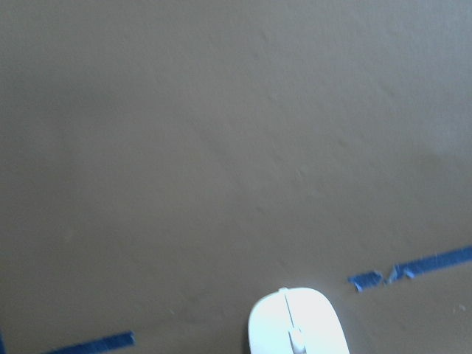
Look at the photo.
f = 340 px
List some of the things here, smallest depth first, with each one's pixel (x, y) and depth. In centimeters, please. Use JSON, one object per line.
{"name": "white computer mouse", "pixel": [297, 320], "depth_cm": 20.4}
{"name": "blue tape strip", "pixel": [412, 269], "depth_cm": 22.1}
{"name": "blue tape strip", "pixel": [362, 282], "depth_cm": 22.2}

